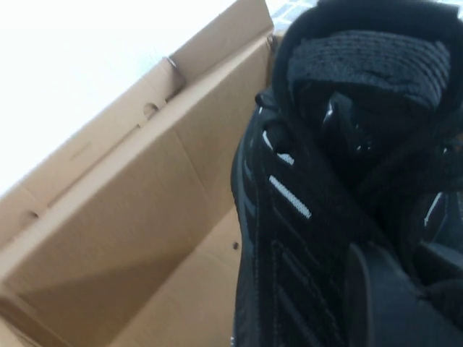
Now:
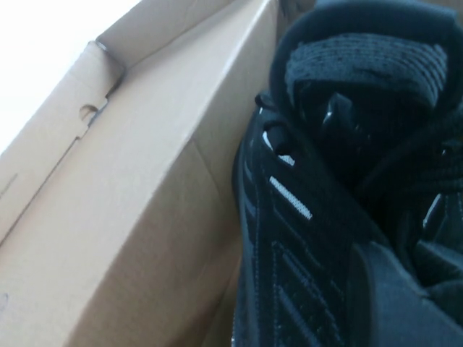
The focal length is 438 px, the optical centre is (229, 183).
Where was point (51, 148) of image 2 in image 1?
[117, 129]
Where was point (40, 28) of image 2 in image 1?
[130, 44]
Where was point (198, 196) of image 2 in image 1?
[175, 169]
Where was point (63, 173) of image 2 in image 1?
[118, 147]
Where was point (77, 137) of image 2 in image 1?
[137, 125]
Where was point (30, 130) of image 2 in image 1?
[105, 114]
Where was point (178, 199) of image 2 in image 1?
[156, 166]
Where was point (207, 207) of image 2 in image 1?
[184, 180]
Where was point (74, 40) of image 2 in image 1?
[154, 56]
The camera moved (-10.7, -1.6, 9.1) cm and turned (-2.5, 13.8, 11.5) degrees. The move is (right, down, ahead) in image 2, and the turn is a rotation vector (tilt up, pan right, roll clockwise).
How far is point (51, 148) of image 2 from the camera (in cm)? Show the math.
In image 1: (117, 129)
Lens distortion: small
Corrected for the turn = (117, 129) rotated by (2.5, -13.8, -11.5) degrees = (-18, 140)
Parallax in x = -18 - 51 = -69 px
Pixels from centre = -18 - 229 = -247 px
Depth = (focal length * move right - pixels from centre * move ahead) / parallax = (438 * (-10.7) - (-247) * 9.1) / (-69) = (-4686.6 - (-2247.7)) / (-69) = -2438.9 / (-69) = 35.3 cm
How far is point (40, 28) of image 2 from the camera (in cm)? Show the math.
In image 1: (130, 44)
Lens distortion: small
Corrected for the turn = (130, 44) rotated by (2.5, -13.8, -11.5) degrees = (-24, 44)
Parallax in x = -24 - 40 = -64 px
Pixels from centre = -24 - 229 = -253 px
Depth = (focal length * move right - pixels from centre * move ahead) / parallax = (438 * (-10.7) - (-253) * 9.1) / (-64) = (-4686.6 - (-2302.3)) / (-64) = -2384.3 / (-64) = 37.3 cm
